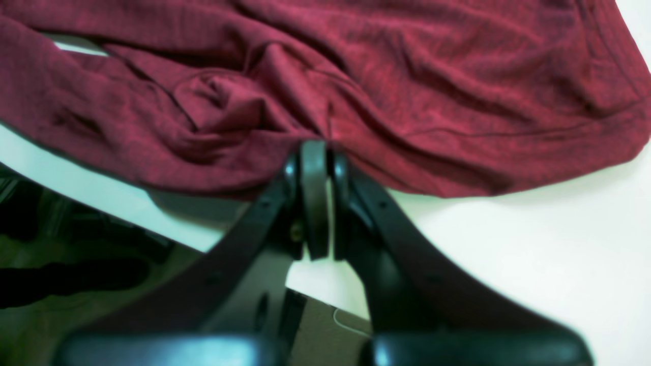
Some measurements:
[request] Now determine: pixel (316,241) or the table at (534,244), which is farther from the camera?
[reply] My answer is the table at (534,244).
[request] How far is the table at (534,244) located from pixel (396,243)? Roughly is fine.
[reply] They're about 13 cm apart.
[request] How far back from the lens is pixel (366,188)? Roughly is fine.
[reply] I'd say 9 cm.
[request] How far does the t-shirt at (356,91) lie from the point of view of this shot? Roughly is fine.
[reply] It's roughly 16 cm from the lens.
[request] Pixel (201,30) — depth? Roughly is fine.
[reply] 17 cm or so.
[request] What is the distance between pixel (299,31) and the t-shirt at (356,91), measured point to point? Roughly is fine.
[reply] Looks like 5 cm.
